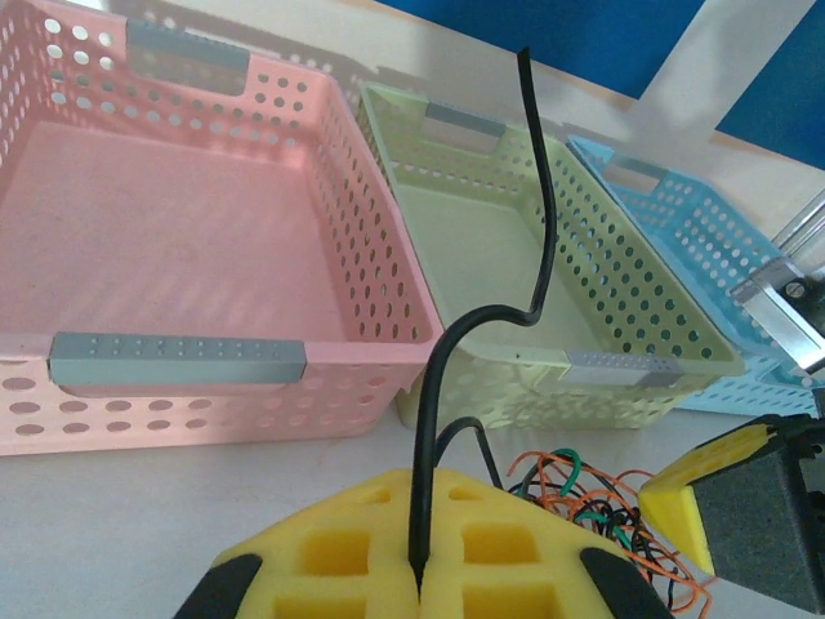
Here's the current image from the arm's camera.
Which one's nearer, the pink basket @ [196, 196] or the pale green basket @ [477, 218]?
the pink basket

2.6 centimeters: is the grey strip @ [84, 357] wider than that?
no

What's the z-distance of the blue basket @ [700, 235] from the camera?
~57.7 centimeters

